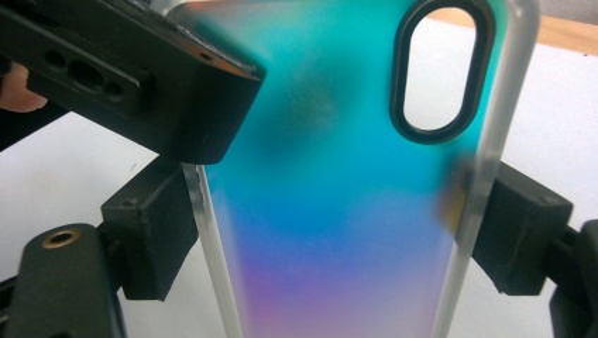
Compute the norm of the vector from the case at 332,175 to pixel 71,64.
5.5 centimetres
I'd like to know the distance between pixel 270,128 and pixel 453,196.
4.6 centimetres
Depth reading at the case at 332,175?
7.0 centimetres
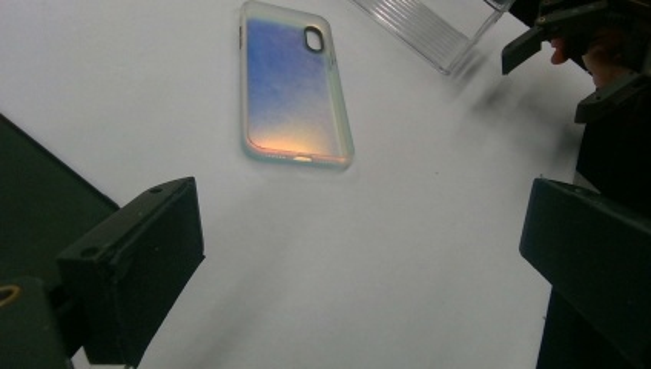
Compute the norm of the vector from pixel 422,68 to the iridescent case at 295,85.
14.1 centimetres
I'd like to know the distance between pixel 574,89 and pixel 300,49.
36.7 centimetres
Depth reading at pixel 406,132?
26.5 centimetres
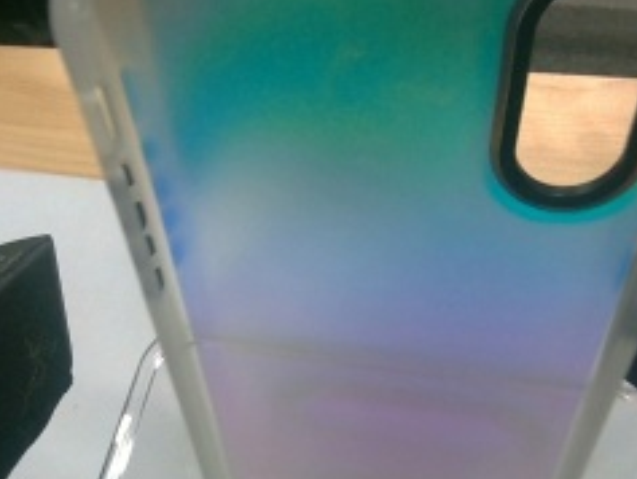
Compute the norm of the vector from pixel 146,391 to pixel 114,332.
2.7 centimetres
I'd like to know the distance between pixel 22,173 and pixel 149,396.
12.5 centimetres
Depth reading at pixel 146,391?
18.4 centimetres
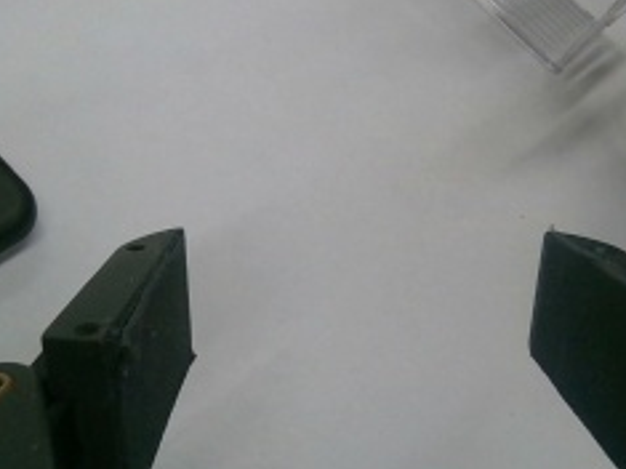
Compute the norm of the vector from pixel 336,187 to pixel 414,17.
13.9 centimetres
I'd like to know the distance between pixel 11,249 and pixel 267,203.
8.6 centimetres
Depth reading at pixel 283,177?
22.3 centimetres
